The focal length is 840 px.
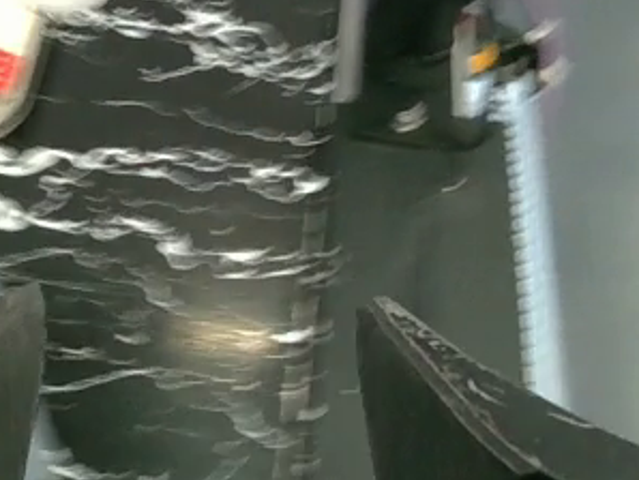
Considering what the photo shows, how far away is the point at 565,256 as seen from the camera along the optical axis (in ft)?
1.72

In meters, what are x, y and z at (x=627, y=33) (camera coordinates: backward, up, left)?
(-0.654, 0.157, -0.230)

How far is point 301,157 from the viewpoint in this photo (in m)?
0.53

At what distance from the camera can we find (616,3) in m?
0.67

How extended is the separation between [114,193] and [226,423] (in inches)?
6.14

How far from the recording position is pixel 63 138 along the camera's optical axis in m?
0.51

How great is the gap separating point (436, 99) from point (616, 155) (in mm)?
125

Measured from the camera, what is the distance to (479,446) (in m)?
0.09

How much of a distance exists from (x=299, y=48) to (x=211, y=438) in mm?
292

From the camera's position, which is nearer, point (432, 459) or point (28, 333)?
point (432, 459)

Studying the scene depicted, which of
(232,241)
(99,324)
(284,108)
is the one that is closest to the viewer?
(99,324)

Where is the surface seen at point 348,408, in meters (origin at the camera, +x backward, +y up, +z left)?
(-0.442, -0.087, -0.014)

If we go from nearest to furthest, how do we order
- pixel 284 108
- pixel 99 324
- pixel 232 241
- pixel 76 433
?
pixel 76 433 < pixel 99 324 < pixel 232 241 < pixel 284 108

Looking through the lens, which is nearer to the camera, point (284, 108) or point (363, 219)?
point (363, 219)

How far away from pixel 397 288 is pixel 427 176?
87mm

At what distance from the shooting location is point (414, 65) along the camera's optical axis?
579mm

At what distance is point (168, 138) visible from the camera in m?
0.52

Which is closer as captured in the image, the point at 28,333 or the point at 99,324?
the point at 28,333

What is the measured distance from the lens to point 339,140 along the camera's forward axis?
0.54 meters

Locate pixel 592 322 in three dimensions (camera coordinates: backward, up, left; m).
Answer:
(-0.500, -0.046, -0.153)

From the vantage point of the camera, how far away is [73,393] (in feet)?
1.37

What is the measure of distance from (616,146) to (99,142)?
342 mm

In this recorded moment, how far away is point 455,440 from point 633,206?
50.0cm
